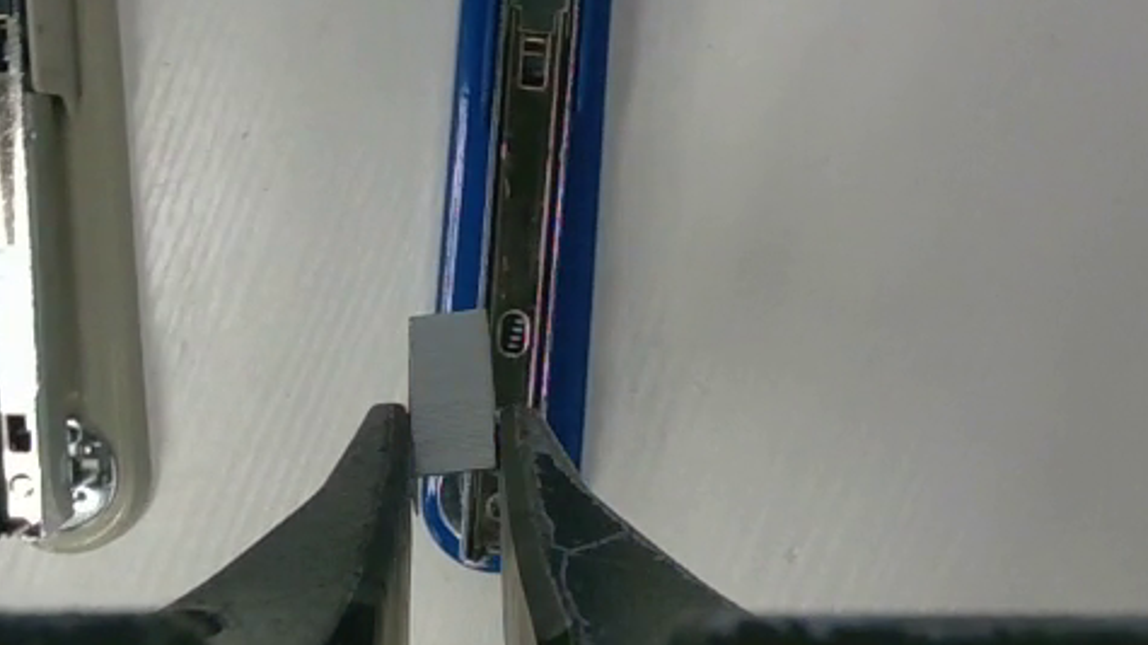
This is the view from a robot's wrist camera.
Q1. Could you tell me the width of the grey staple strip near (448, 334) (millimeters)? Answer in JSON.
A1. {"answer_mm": 12}

